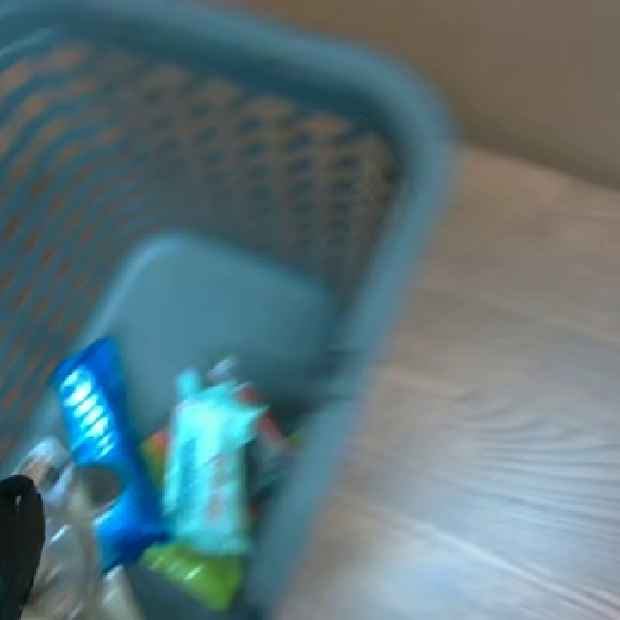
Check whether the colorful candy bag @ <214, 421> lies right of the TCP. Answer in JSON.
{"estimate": false}
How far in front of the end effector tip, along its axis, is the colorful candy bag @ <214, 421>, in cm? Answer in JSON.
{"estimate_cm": 27.3}
